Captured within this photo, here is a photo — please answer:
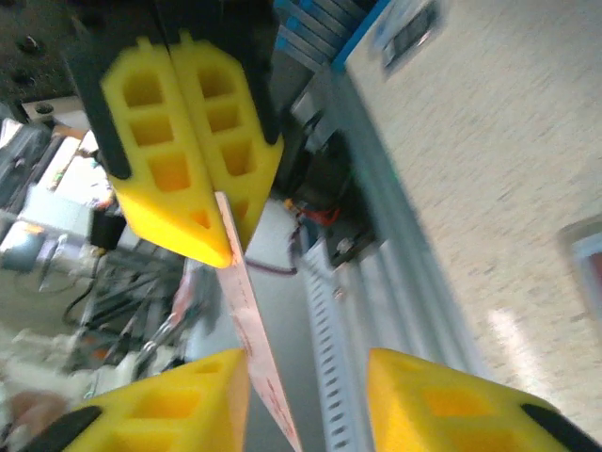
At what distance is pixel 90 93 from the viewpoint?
93 millimetres

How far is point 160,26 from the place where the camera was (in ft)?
0.342

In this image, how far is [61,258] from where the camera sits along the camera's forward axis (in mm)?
3166

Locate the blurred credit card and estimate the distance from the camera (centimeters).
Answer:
[252, 320], 11.5 centimeters

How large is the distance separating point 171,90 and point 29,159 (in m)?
4.498

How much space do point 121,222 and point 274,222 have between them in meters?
0.889

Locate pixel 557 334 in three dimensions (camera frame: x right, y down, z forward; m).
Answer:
(0.151, 0.062, 0.215)

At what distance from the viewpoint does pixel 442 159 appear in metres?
0.341

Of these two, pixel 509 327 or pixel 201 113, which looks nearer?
pixel 201 113

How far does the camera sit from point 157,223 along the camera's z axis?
101 mm

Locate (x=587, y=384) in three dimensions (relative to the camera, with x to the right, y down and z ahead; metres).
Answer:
(0.153, 0.083, 0.196)

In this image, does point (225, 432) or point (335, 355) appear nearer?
point (225, 432)

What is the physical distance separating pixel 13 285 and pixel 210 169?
3.612 meters

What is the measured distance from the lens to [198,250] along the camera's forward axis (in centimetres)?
10.7

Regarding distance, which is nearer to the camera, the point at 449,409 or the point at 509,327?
the point at 449,409

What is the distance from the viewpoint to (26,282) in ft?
9.622

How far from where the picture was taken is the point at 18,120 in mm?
132

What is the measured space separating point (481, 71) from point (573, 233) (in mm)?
187
